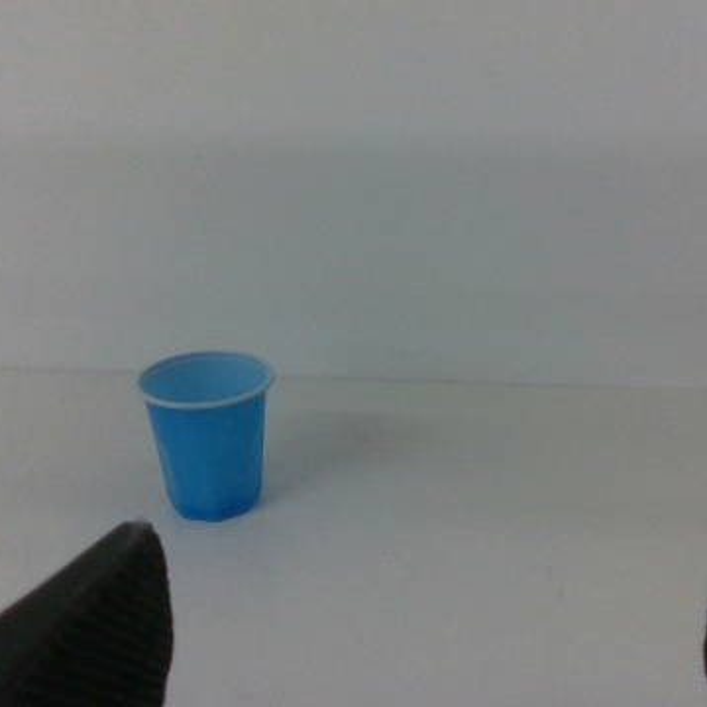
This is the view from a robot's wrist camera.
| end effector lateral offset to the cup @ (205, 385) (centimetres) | 11 left |
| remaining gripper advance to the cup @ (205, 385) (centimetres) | 37 |
